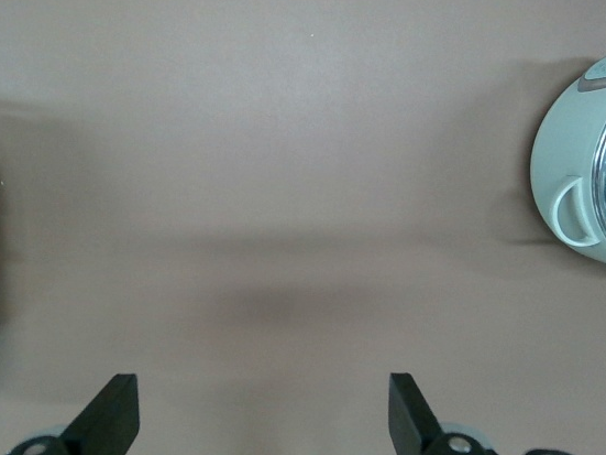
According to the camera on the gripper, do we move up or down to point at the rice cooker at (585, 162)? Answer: Up.
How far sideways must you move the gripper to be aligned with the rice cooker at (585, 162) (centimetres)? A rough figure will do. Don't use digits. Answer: Right by thirty centimetres.
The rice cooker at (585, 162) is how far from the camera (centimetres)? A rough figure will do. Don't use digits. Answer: Forty-one centimetres.
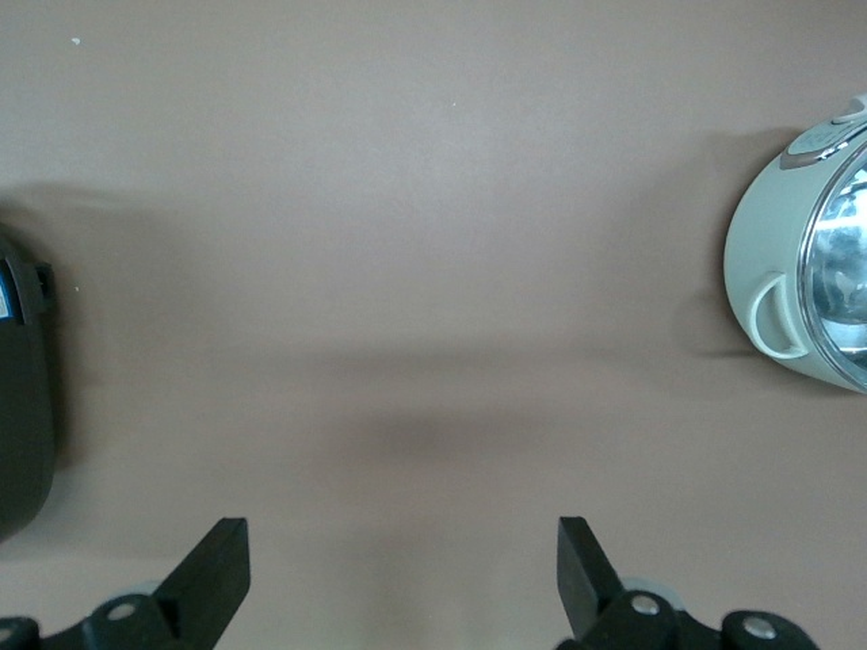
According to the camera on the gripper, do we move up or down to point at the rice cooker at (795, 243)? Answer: Up.
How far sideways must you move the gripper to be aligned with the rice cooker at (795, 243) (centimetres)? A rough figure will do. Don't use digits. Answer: Right by twenty-nine centimetres.
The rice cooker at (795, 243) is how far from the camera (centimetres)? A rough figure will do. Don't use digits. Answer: Forty-one centimetres.
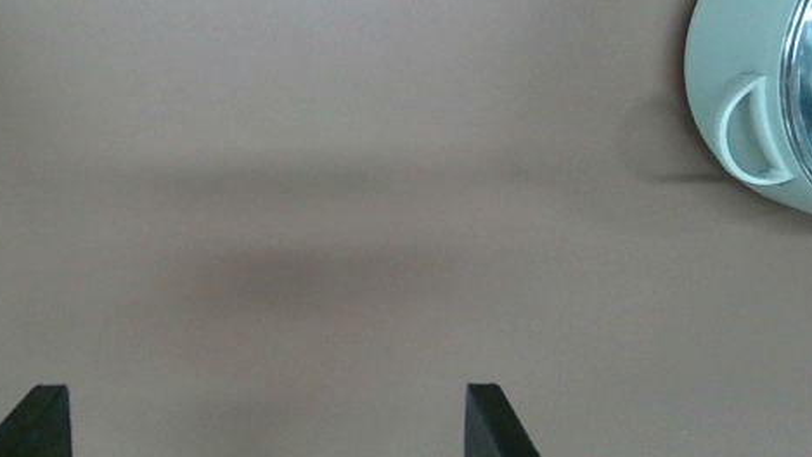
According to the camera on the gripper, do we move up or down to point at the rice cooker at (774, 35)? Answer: Up.
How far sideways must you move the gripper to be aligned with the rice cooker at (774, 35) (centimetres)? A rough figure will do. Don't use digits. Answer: Right by thirty centimetres.
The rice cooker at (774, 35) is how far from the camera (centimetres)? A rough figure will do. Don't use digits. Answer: Forty-one centimetres.
